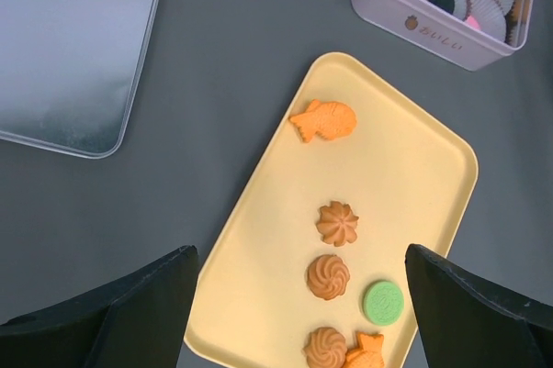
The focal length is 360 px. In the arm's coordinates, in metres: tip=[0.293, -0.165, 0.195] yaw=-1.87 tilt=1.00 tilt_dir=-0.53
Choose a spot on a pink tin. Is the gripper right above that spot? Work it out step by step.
Pink tin: at (432, 38)
Spot straight below the gripper: (234, 247)
Error right in the picture ≈ 0.197 m
Error up in the picture ≈ 0.216 m
Picture right, in the arm's axes = (cos(yaw), sin(yaw)) = (cos(-1.87), sin(-1.87)) = (-0.295, -0.956)
Picture up, in the arm's axes = (-sin(yaw), cos(yaw)) = (0.956, -0.295)
Move = error right × picture right + error up × picture up = 0.197 × (-0.295, -0.956) + 0.216 × (0.956, -0.295) = (0.148, -0.252) m
New position = tip + move = (0.293, -0.165) + (0.148, -0.252) = (0.441, -0.417) m
Length of the move = √(0.148² + (-0.252)²) = 0.292 m
Lined up (within 0.02 m)? 0.292 ≥ 0.02, so no
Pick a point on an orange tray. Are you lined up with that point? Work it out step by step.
Orange tray: at (432, 171)
Spot straight below the gripper: (234, 247)
Error right in the picture ≈ 0.212 m
Error up in the picture ≈ 0.080 m
Picture right, in the arm's axes = (cos(yaw), sin(yaw)) = (cos(-1.87), sin(-1.87)) = (-0.295, -0.956)
Picture up, in the arm's axes = (-sin(yaw), cos(yaw)) = (0.956, -0.295)
Move = error right × picture right + error up × picture up = 0.212 × (-0.295, -0.956) + 0.080 × (0.956, -0.295) = (0.014, -0.226) m
New position = tip + move = (0.293, -0.165) + (0.014, -0.226) = (0.307, -0.391) m
Length of the move = √(0.014² + (-0.226)²) = 0.226 m
Lined up (within 0.02 m)? 0.226 ≥ 0.02, so no
